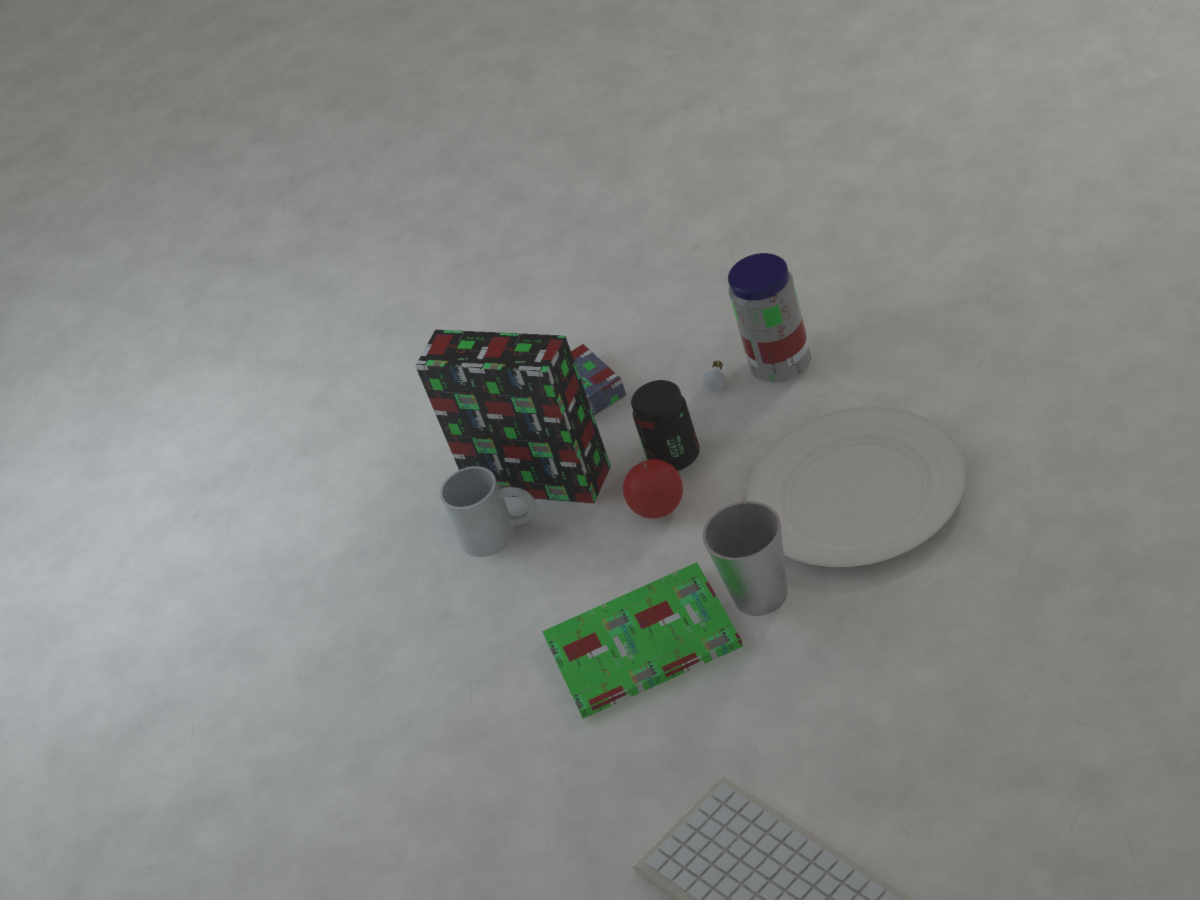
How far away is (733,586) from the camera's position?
215.0cm

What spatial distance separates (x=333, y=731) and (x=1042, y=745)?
2.449 ft

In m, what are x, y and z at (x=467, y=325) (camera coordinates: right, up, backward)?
(-0.170, 0.159, -2.653)

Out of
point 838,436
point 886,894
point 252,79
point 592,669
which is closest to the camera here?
point 886,894

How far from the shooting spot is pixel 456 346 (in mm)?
2294

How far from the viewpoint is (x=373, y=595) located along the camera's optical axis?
234.7cm

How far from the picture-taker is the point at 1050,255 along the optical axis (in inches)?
97.21

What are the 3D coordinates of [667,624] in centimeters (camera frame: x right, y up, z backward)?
(7.1, -18.4, -218.7)

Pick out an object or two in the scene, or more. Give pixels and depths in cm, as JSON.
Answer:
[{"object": "bulb", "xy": [714, 377], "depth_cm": 242.8}, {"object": "book", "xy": [641, 639], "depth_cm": 218.1}]

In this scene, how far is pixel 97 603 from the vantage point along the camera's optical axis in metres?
2.45

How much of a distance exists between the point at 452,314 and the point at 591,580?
54.2 centimetres

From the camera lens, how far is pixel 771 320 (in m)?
2.36

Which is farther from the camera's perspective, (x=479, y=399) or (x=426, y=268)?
(x=426, y=268)

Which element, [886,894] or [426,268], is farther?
[426,268]

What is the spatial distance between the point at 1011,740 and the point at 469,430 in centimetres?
71.3

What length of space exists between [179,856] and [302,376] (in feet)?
2.40

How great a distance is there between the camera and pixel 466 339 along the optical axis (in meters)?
2.30

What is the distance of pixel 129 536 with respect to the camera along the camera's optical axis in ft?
8.28
